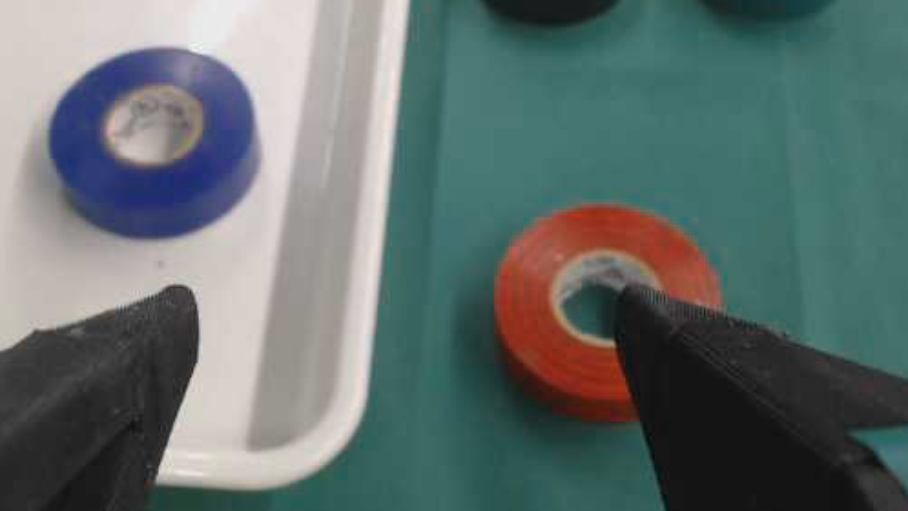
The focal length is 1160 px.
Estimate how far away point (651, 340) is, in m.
0.15
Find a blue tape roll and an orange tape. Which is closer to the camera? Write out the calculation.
Blue tape roll: pixel (154, 137), depth ≈ 44.0 cm
Orange tape: pixel (615, 247), depth ≈ 39.6 cm
Depths: 39.6 < 44.0
Closer: orange tape
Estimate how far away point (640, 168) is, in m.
0.43
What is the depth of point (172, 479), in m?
0.33
